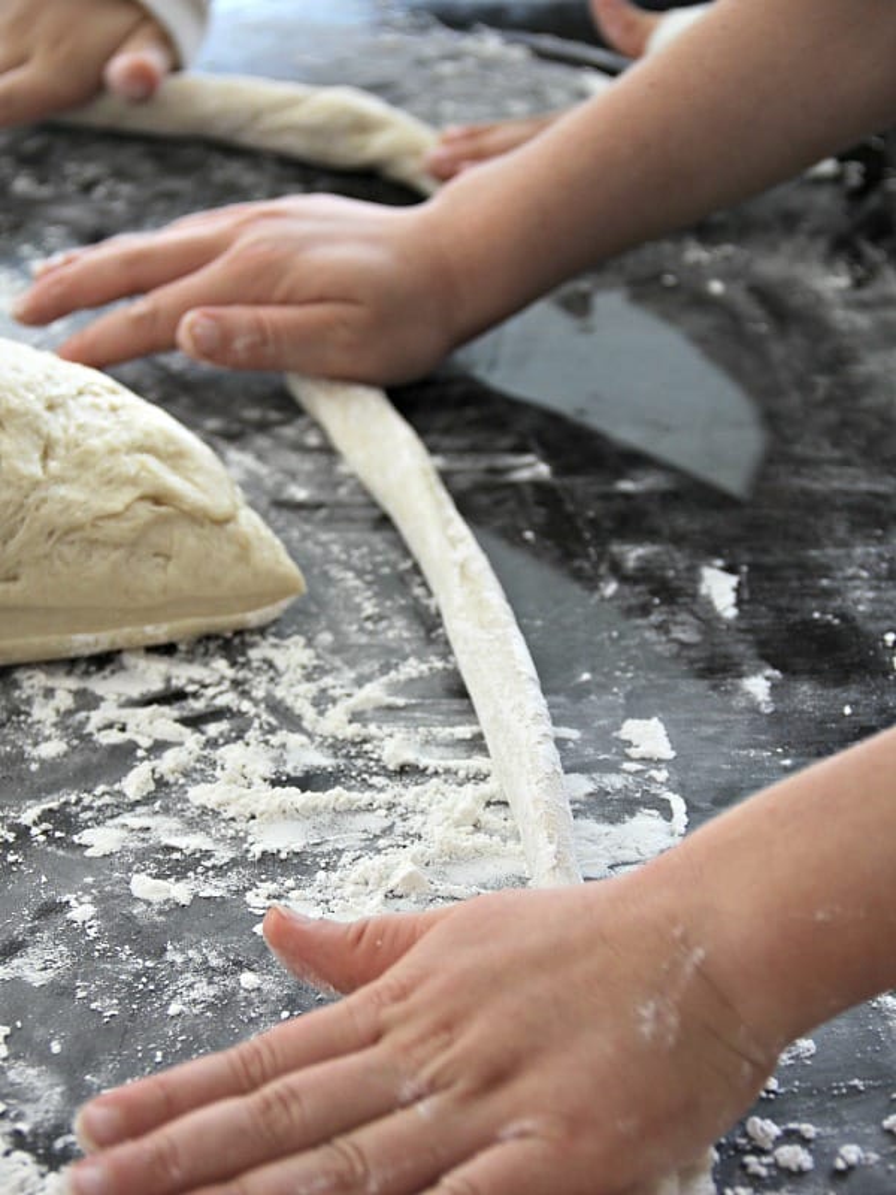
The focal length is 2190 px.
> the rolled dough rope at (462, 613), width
From the image, the width of the rolled dough rope at (462, 613) is estimated at 2.1 centimetres.
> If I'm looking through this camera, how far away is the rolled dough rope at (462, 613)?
The distance between the camera and the rolled dough rope at (462, 613) comes out to 68.4 centimetres.
